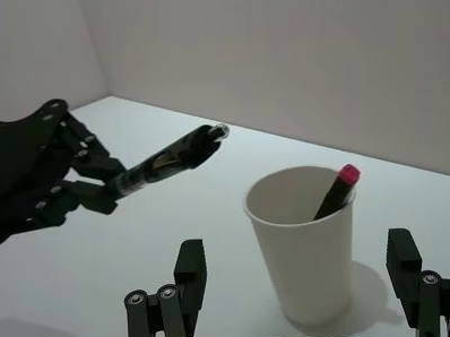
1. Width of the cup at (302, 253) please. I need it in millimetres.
The width across the cup at (302, 253) works out to 72 millimetres.
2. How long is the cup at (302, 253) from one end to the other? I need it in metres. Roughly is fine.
Based on the photo, the length of the cup at (302, 253) is estimated at 0.13 metres.
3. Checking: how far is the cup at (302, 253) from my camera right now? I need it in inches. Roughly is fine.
The z-distance from the camera to the cup at (302, 253) is 13 inches.
